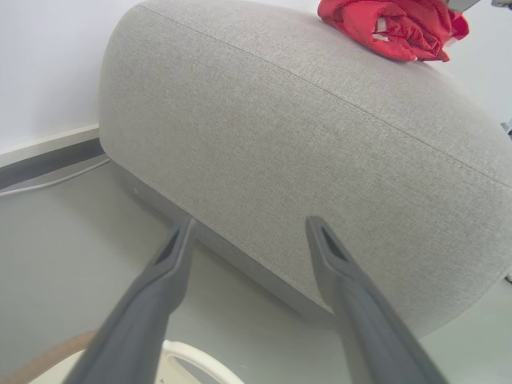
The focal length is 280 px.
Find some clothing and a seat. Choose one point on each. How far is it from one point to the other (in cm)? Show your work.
Clothing: at (390, 17), depth ≈ 34.4 cm
Seat: at (289, 131), depth ≈ 28.0 cm
Gap in the image plane ≈ 21.4 cm
Depth gap = 34.4 - 28.0 = 6.4 cm
Distance = sqrt(gap in the image plane^2 + depth gap^2) = sqrt(21.4^2 + 6.4^2) = 22.3 cm
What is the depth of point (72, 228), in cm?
45.2
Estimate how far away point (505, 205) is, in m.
0.24
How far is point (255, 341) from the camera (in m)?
0.41
